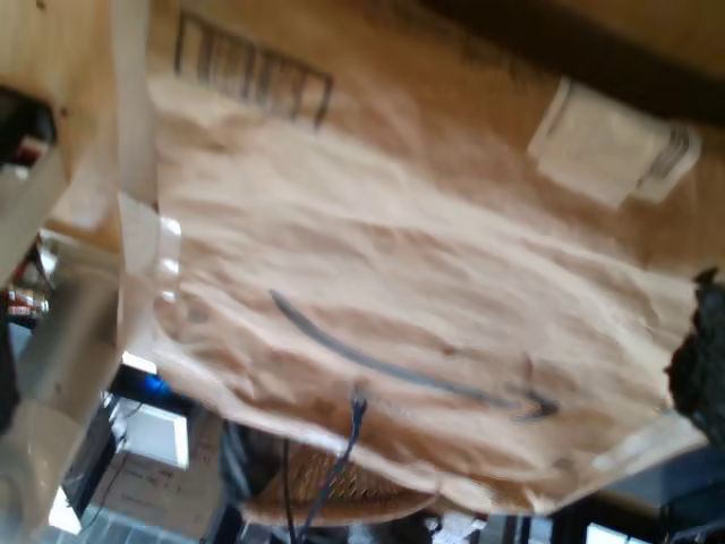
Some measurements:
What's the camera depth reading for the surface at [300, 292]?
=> The surface at [300, 292] is at a depth of 0.526 m.
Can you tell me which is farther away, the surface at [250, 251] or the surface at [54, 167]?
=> Between the surface at [54, 167] and the surface at [250, 251], the one that lies farther from the camera is the surface at [54, 167].
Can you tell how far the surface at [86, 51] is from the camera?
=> The depth at the surface at [86, 51] is 0.485 m.
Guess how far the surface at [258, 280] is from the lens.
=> The surface at [258, 280] appears at a camera distance of 0.529 m.
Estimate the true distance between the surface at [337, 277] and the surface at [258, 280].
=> The estimated distance from the surface at [258, 280] to the surface at [337, 277] is 0.072 m.
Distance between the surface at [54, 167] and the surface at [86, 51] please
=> The 3D distance between the surface at [54, 167] and the surface at [86, 51] comes to 0.134 m.
